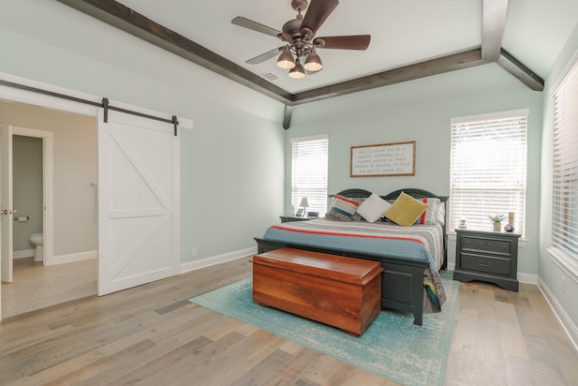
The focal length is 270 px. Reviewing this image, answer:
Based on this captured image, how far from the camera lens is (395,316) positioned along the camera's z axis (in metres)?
2.71

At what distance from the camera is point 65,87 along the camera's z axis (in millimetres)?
2880

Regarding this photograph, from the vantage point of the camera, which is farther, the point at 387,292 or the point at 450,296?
the point at 450,296

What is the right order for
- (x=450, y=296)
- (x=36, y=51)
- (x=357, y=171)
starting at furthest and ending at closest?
(x=357, y=171)
(x=450, y=296)
(x=36, y=51)

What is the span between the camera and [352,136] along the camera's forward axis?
5.23m

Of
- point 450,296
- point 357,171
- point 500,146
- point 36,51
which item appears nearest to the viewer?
point 36,51

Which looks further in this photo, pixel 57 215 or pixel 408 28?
pixel 57 215

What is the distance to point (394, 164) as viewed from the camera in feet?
15.7

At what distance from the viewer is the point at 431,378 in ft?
5.94

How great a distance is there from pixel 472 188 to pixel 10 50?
5759 mm

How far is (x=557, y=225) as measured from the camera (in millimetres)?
2967

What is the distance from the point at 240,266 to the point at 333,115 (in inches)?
133

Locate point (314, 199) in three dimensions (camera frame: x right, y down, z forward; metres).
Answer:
(0.54, 0.13, 5.80)

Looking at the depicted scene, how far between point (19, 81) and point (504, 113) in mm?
5761

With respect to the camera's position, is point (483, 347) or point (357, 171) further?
point (357, 171)

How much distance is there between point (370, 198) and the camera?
461 cm

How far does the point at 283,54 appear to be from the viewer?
2.54m

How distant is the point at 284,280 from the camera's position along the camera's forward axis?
2.69 metres

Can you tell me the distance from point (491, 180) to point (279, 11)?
3700 mm

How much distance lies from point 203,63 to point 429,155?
3.71 metres

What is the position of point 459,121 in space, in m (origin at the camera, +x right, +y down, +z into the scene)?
(2.63, -1.10, 4.21)

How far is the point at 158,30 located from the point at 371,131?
12.0 feet

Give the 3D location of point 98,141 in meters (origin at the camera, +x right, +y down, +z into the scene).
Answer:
(-2.21, -0.60, 3.15)
